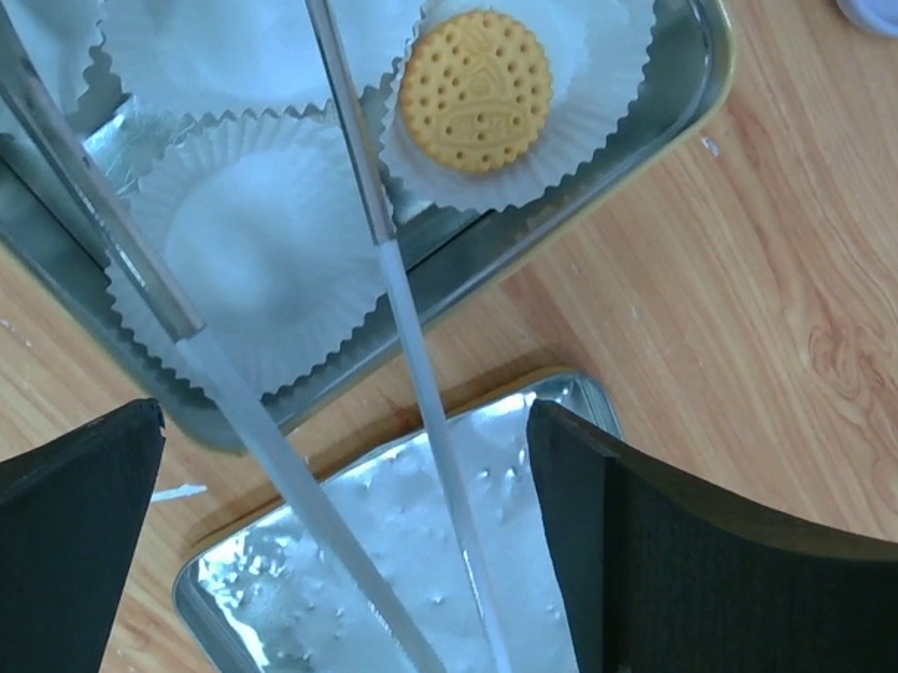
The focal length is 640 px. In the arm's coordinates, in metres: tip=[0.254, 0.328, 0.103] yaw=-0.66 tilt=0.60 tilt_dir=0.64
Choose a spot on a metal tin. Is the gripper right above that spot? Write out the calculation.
Metal tin: pixel (276, 623)
Going straight down, the gripper lands at: (314, 331)
Offset right in the picture ≈ -0.017 m
Offset up in the picture ≈ -0.133 m
Picture right, in the arm's axes = (cos(yaw), sin(yaw)) = (cos(-0.66), sin(-0.66)) = (0.790, -0.613)
Picture up, in the arm's axes = (-sin(yaw), cos(yaw)) = (0.613, 0.790)
Move = offset right × picture right + offset up × picture up = -0.017 × (0.790, -0.613) + (-0.133) × (0.613, 0.790) = (-0.095, -0.095) m
New position = tip + move = (0.254, 0.328) + (-0.095, -0.095) = (0.159, 0.233) m
Length of the move = √((-0.095)² + (-0.095)²) = 0.134 m
Lined up (within 0.02 m)? 0.134 ≥ 0.02, so no
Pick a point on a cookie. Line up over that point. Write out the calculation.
Cookie: pixel (476, 89)
Going straight down, the gripper lands at: (314, 331)
Offset right in the picture ≈ 0.050 m
Offset up in the picture ≈ 0.077 m
Picture right, in the arm's axes = (cos(yaw), sin(yaw)) = (cos(-0.66), sin(-0.66)) = (0.790, -0.613)
Picture up, in the arm's axes = (-sin(yaw), cos(yaw)) = (0.613, 0.790)
Move = offset right × picture right + offset up × picture up = 0.050 × (0.790, -0.613) + 0.077 × (0.613, 0.790) = (0.087, 0.030) m
New position = tip + move = (0.254, 0.328) + (0.087, 0.030) = (0.341, 0.358) m
Length of the move = √(0.087² + 0.030²) = 0.092 m
Already lined up (within 0.02 m)? 0.092 ≥ 0.02, so no
